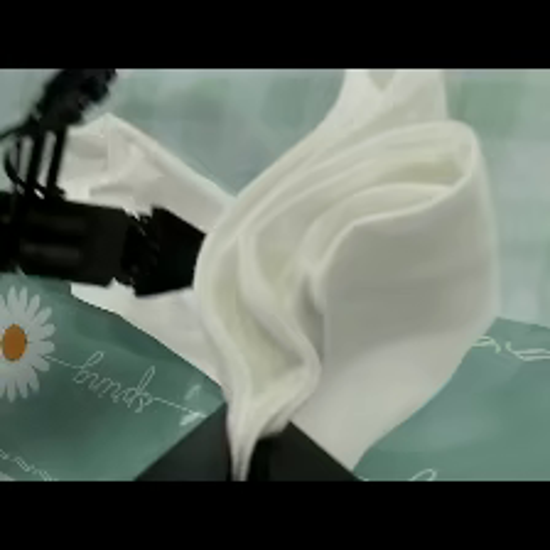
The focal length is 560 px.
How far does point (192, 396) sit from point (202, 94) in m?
0.268

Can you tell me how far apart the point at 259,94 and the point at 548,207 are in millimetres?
244

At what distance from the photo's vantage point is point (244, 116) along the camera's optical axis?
483 millimetres

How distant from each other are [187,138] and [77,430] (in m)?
0.275

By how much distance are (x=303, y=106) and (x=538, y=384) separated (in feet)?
0.885

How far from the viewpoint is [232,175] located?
1.581ft

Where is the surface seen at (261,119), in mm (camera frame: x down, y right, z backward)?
(-158, 19, -475)

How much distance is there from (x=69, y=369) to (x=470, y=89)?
383mm

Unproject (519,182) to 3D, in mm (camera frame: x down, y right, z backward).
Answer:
(-80, 182, -366)

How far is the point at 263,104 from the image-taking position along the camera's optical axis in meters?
0.474

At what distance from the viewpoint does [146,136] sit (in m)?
0.525

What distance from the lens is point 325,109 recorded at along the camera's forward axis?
443 mm

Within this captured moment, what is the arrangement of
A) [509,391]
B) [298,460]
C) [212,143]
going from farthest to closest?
[212,143]
[509,391]
[298,460]

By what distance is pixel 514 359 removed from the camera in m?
0.359

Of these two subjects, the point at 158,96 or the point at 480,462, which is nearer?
the point at 480,462

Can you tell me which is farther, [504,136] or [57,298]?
[57,298]

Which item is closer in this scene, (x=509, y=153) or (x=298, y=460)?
(x=298, y=460)

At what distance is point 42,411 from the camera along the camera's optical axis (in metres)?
0.492

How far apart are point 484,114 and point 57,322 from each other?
1.257 ft

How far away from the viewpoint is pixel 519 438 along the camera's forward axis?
1.159ft

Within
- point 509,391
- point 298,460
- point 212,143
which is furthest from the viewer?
point 212,143

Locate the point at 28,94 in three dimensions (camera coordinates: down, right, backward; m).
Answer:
(-0.226, -0.224, -0.602)

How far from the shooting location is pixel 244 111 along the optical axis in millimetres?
483
